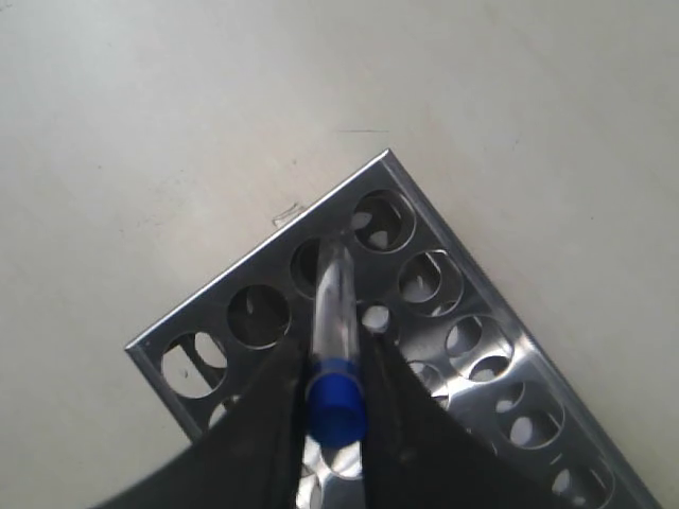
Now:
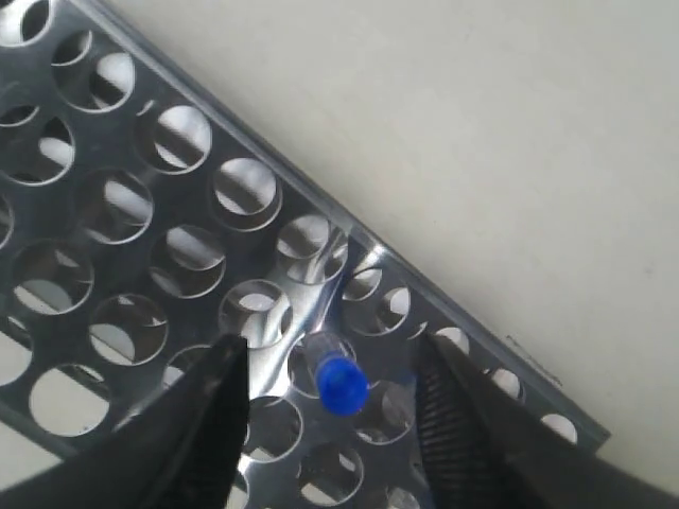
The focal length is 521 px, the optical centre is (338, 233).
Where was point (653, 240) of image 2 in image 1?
out of view
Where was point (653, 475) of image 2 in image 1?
out of view
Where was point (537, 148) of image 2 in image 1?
out of view
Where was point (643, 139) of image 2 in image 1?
out of view
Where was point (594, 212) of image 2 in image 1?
out of view
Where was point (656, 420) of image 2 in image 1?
out of view
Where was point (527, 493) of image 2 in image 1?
on the gripper
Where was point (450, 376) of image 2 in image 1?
on the gripper
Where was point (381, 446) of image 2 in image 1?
out of view
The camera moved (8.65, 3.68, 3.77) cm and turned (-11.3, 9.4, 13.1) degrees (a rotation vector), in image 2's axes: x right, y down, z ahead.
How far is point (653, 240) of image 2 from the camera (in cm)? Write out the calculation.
In image 1: out of view, so can't triangulate
Depth by eye: about 27.2 cm
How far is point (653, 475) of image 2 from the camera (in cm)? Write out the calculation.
In image 1: out of view, so can't triangulate
Depth by eye: about 29.4 cm
